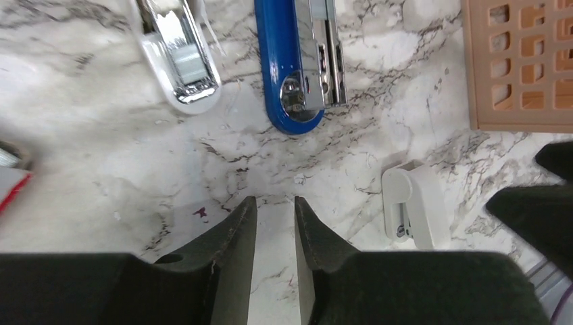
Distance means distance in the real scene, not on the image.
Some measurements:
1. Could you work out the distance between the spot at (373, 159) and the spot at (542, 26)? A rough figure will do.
151 millimetres
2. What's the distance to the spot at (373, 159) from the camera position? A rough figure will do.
213 millimetres
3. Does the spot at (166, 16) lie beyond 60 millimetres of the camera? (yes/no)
yes
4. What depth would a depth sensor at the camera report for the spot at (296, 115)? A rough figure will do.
164 millimetres
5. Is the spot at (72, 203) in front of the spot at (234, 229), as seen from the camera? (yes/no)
no
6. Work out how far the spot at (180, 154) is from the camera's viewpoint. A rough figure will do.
144 millimetres
